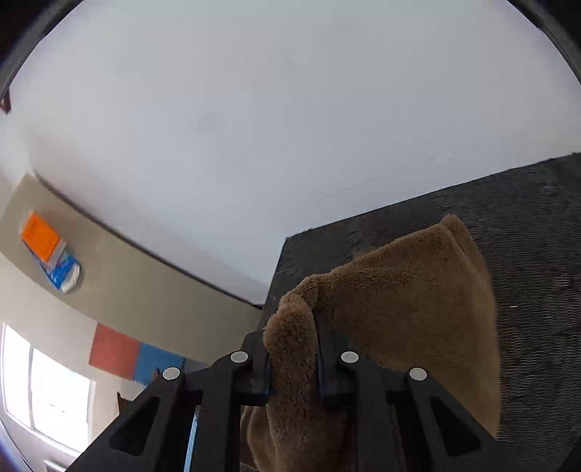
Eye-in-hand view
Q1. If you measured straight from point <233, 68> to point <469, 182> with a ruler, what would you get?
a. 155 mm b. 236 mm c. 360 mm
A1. c

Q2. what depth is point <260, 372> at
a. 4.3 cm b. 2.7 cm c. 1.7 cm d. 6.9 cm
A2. d

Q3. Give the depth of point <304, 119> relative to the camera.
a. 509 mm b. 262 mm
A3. b

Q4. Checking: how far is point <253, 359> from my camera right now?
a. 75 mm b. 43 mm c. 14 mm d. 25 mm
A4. a

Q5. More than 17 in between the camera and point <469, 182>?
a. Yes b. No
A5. b

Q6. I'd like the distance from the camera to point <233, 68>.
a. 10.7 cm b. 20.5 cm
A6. b

